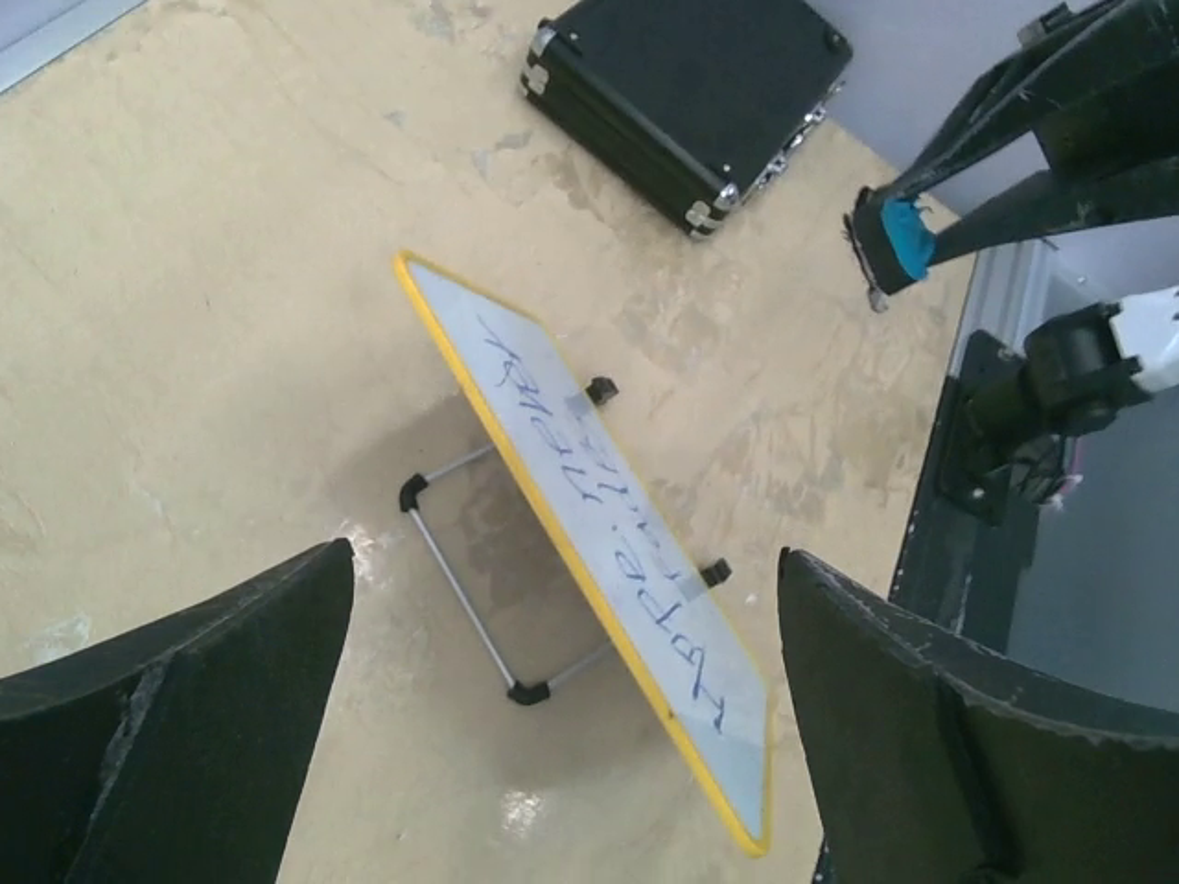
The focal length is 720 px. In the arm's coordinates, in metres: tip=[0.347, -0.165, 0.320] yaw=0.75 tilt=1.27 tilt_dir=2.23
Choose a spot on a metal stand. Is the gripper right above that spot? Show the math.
Metal stand: pixel (599, 391)
Where the gripper would land: (419, 691)
Error right in the image: about 0.100 m
Error up in the image: about 0.198 m
Image right, in the arm's axes = (cos(yaw), sin(yaw)) = (cos(0.75), sin(0.75)) = (0.732, 0.682)
Image up, in the arm's axes = (-sin(yaw), cos(yaw)) = (-0.682, 0.732)
Move = error right * image right + error up * image up = 0.100 * (0.732, 0.682) + 0.198 * (-0.682, 0.732) = (-0.062, 0.213) m
New position = tip + move = (0.347, -0.165) + (-0.062, 0.213) = (0.285, 0.048) m
Distance to move = sqrt((-0.062)^2 + 0.213^2) = 0.222 m
Lined up (within 0.02 m)? 0.222 >= 0.02, so no
